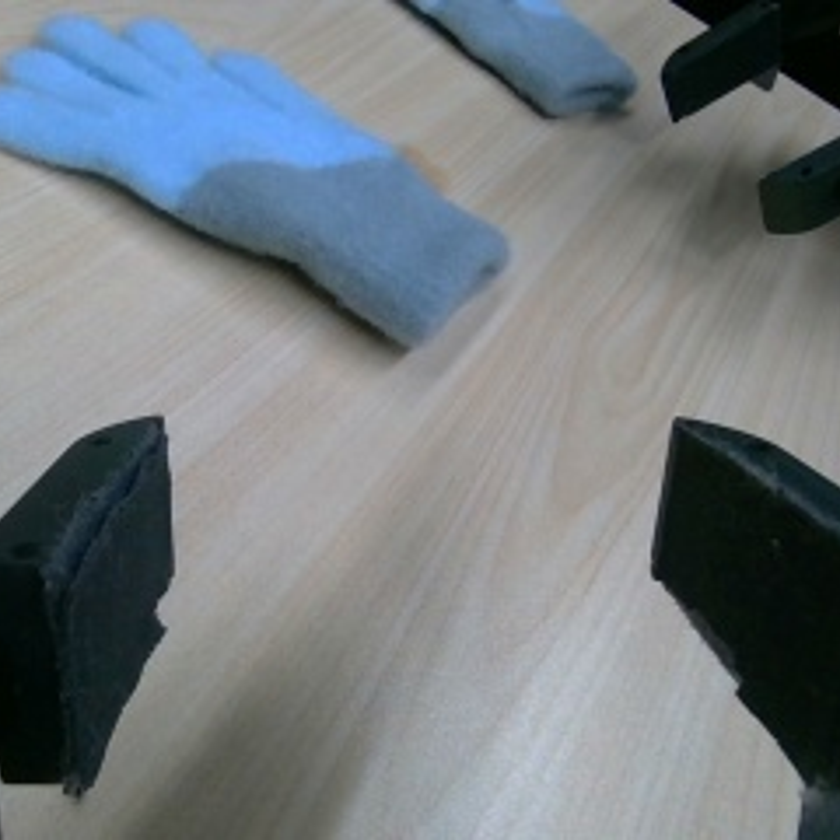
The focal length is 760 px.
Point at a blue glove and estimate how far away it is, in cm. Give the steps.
Location: (131, 110)
Edges: (22, 51), (488, 277)
Size in pixels = √((488 − 22)² + (277 − 51)²) = 518 px
Physical size ≈ 13.3 cm
Distance from the camera = focal length × physical size / size in pixels = 760 × 13.3 / 518 = 19.5 cm
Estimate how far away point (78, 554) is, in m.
0.069
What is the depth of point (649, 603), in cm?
16.2
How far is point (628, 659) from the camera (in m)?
0.152
